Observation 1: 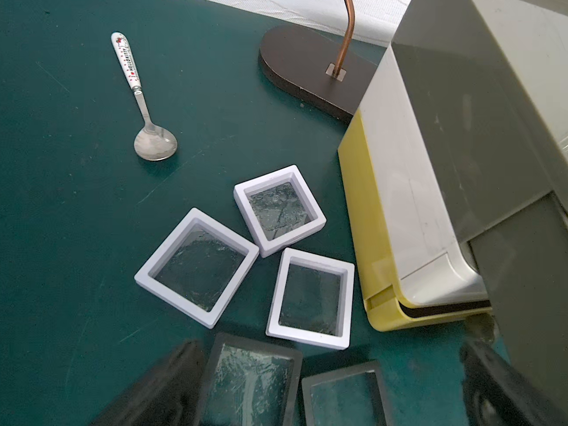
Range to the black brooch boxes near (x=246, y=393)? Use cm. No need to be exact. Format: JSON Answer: {"value_cm": 23}
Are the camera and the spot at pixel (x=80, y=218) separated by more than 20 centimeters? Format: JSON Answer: {"value": true}
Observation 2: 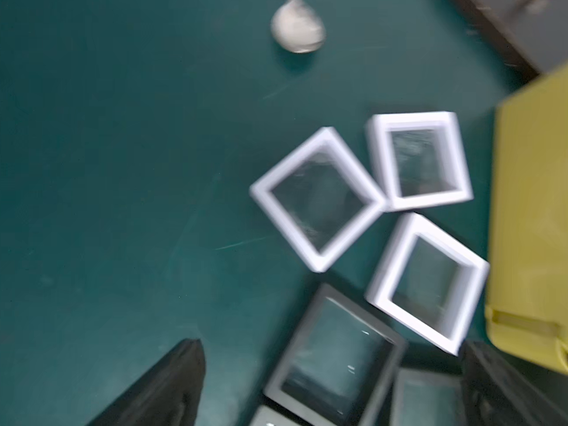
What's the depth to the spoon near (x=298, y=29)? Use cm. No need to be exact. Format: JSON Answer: {"value_cm": 22}
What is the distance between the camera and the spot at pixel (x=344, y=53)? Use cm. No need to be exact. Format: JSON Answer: {"value_cm": 23}
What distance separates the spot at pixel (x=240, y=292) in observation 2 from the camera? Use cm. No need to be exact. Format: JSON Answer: {"value_cm": 20}
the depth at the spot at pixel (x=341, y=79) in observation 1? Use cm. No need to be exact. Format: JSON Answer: {"value_cm": 38}
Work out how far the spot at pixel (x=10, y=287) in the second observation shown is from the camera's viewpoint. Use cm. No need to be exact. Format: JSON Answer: {"value_cm": 19}
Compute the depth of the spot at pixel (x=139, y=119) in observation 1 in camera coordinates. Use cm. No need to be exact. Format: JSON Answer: {"value_cm": 32}
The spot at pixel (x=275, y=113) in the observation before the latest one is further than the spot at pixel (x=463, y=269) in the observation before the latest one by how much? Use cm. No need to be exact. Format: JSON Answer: {"value_cm": 20}
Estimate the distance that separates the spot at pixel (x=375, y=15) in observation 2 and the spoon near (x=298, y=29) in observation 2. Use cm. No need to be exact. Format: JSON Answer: {"value_cm": 8}
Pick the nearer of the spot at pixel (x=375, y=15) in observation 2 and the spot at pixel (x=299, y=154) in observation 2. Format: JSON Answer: {"value": "spot at pixel (x=299, y=154) in observation 2"}
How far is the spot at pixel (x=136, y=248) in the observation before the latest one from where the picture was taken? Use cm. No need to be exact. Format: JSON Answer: {"value_cm": 27}
